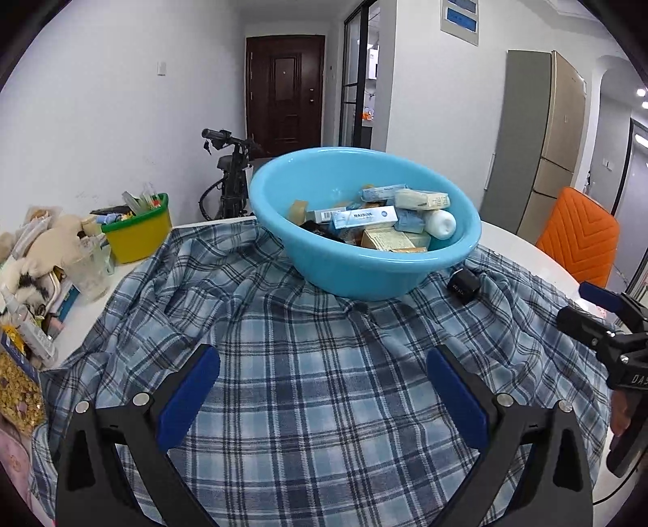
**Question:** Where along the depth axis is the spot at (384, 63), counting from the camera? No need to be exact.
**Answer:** 112 centimeters

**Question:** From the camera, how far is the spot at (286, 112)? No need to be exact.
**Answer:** 333 centimeters

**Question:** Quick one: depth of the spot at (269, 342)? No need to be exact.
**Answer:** 25 centimeters

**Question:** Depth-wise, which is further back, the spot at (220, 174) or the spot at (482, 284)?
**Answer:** the spot at (220, 174)

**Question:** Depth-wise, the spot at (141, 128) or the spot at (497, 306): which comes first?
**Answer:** the spot at (497, 306)

